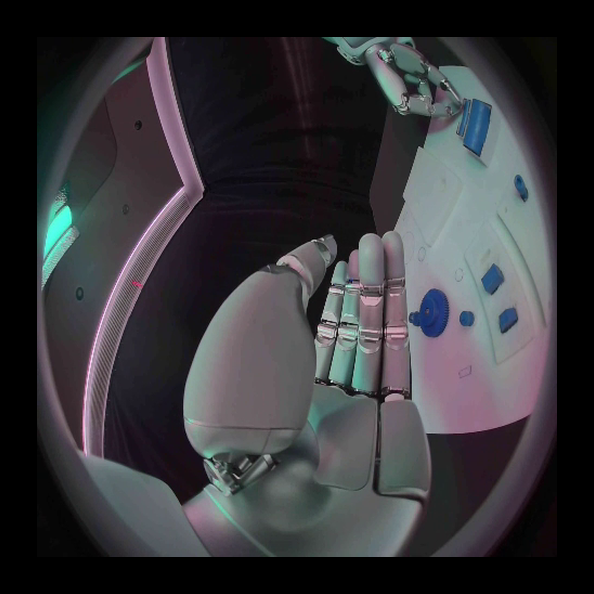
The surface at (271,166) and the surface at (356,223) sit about 81.2 centimeters from each other.
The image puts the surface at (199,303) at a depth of 79.1 centimeters.
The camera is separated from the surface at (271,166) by 105.0 centimeters.
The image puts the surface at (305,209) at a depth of 97.6 centimeters.
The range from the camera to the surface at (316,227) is 90.3 centimeters.
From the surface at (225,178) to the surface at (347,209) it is 124.0 centimeters.
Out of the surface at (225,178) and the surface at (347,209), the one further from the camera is the surface at (225,178).
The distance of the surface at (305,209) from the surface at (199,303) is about 86.8 centimeters.
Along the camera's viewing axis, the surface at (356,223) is 87.4 centimeters out.
